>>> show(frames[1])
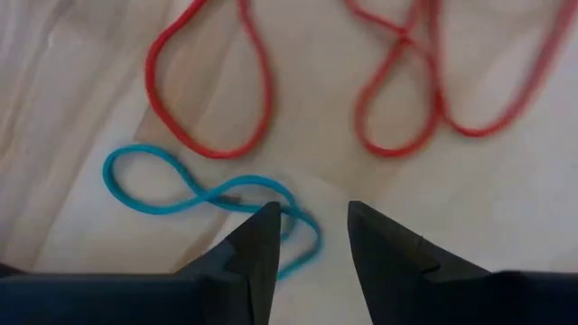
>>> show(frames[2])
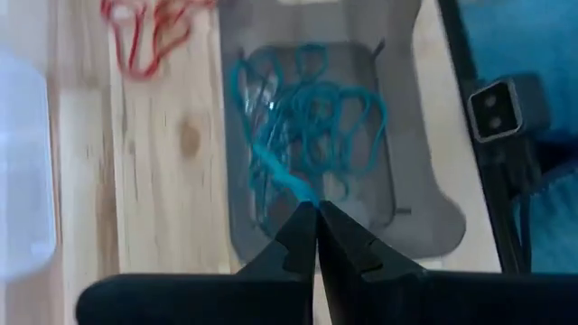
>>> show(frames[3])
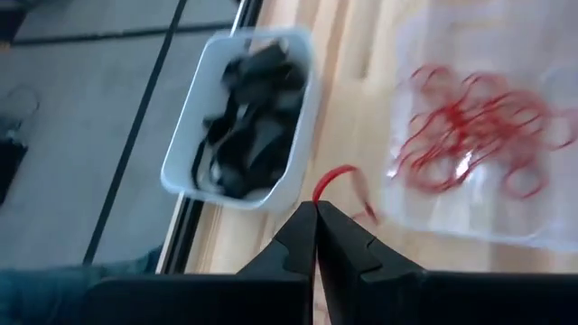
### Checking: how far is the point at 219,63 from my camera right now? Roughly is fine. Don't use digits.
thirty-six centimetres

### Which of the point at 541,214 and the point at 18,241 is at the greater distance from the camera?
the point at 18,241

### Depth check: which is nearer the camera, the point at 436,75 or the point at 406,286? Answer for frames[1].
the point at 406,286

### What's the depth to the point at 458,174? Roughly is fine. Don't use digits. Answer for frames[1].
eleven centimetres

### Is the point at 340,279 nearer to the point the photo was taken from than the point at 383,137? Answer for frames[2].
yes

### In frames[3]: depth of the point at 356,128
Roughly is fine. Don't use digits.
thirty-four centimetres

